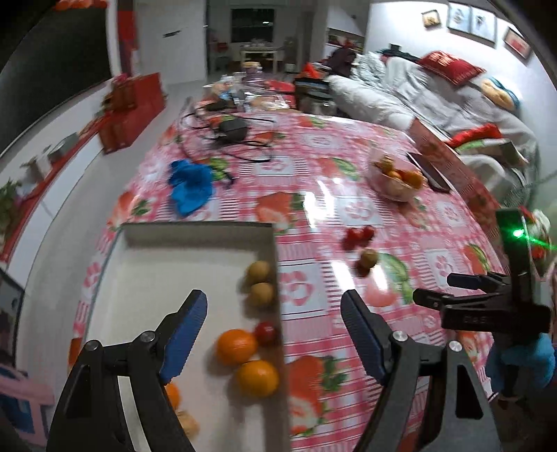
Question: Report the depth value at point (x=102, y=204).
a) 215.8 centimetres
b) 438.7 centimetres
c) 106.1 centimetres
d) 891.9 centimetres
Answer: c)

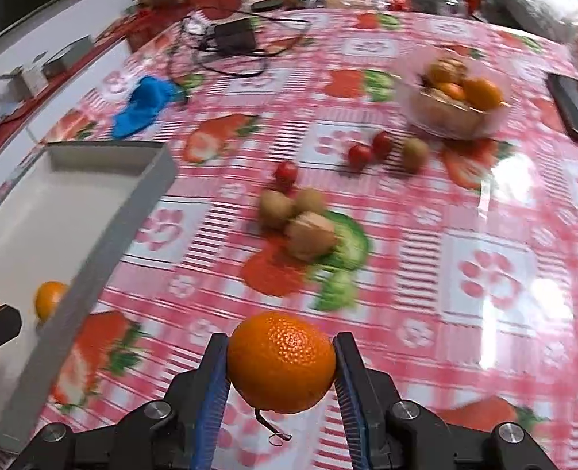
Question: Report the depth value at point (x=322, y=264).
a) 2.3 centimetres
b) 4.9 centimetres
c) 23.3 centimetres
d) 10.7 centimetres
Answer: c)

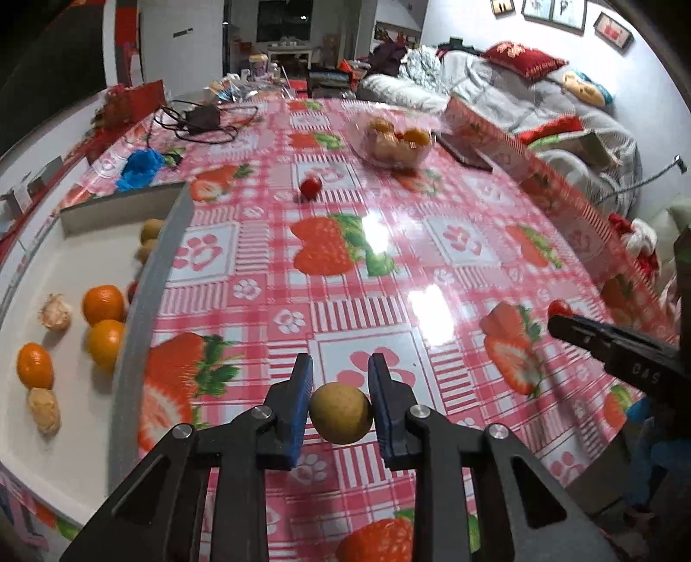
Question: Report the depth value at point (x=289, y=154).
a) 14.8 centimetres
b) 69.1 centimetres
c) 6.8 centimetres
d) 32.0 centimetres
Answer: d)

